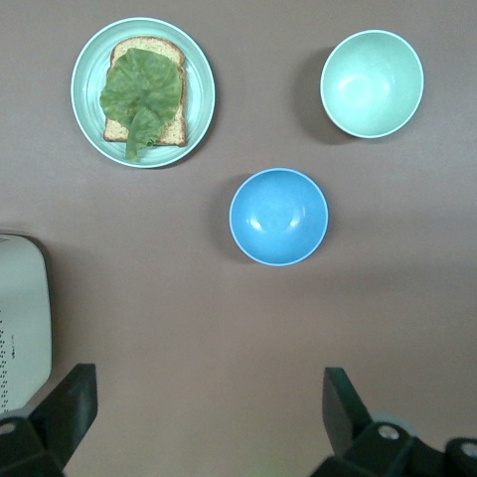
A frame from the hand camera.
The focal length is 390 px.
- how wide the bowl @ (372, 79) is? Give it in cm.
- 13.3 cm.
- Guess how far the bowl @ (372, 79) is from the lens. Give it in cm.
- 54.1 cm.
